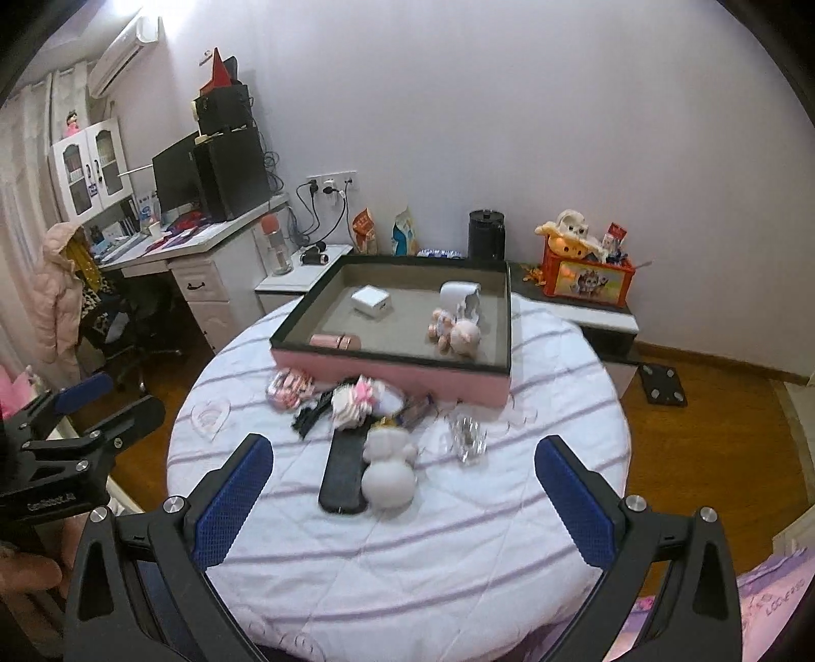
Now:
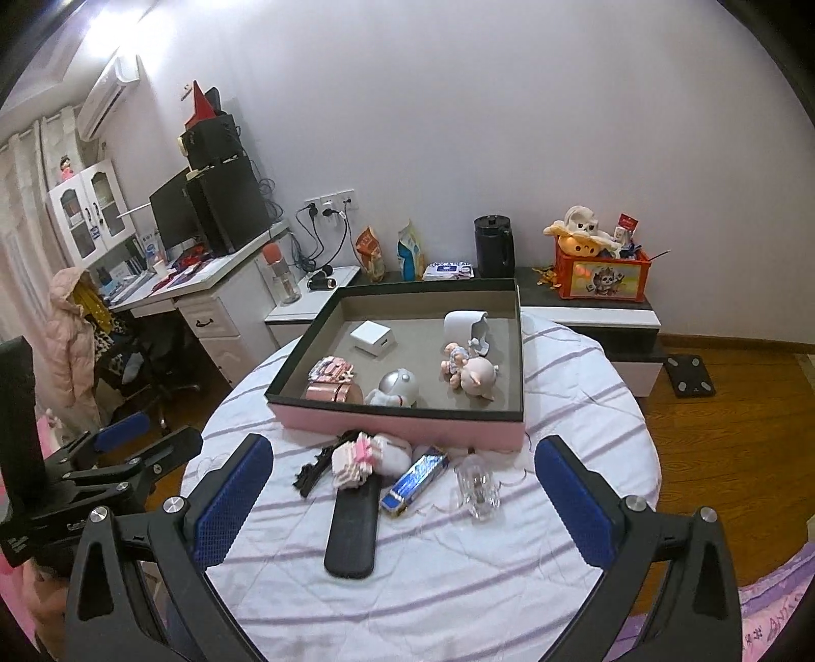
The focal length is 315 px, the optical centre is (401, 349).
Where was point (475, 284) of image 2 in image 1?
[470, 263]
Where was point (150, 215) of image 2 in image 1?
[150, 176]
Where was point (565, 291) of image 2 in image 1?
[549, 289]
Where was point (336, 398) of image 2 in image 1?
[339, 346]
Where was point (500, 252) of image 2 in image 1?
[490, 246]
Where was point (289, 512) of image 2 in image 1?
[285, 452]
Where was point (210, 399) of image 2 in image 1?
[190, 365]
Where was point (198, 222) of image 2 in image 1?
[201, 187]
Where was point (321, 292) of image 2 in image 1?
[313, 266]
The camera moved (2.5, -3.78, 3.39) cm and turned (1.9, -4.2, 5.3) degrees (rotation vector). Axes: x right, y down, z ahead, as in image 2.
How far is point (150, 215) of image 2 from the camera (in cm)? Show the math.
Same point in image 1: (150, 176)
Lens distortion: too large to triangulate
Estimated depth ≈ 150.7 cm
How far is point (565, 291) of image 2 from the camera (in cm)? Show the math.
Same point in image 1: (549, 289)
Lens distortion: too large to triangulate
Estimated depth ≈ 95.2 cm
